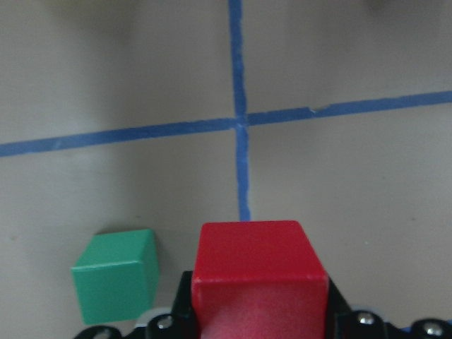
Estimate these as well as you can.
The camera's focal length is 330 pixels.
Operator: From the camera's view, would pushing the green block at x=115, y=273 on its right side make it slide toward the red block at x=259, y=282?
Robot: no
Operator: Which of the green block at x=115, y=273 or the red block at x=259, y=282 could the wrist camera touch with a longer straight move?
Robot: the green block
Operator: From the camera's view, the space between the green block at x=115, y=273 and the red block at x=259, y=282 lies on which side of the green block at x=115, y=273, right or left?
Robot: right
